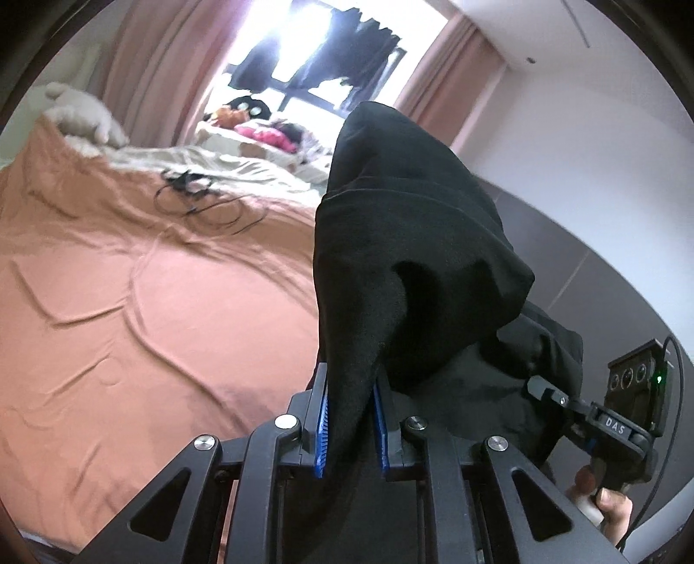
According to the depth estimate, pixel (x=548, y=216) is 116 centimetres from the camera.
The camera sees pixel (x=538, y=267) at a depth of 119 centimetres.
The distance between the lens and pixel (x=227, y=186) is 85 centimetres.
